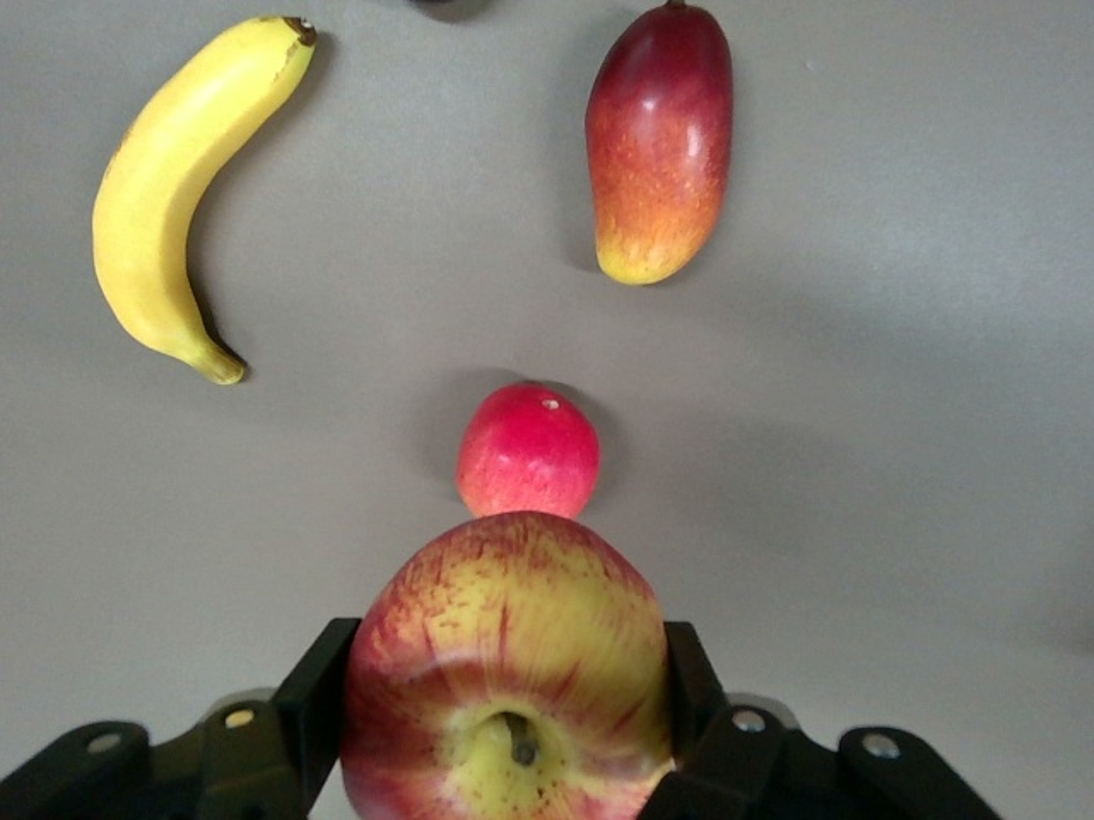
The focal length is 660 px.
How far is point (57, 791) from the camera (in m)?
0.09
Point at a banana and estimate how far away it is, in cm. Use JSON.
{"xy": [236, 81], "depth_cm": 30.2}
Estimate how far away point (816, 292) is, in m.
0.36
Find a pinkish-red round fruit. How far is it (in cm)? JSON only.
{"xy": [530, 451], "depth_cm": 32.3}
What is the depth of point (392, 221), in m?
0.35
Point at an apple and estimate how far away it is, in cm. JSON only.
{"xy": [506, 675], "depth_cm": 12.7}
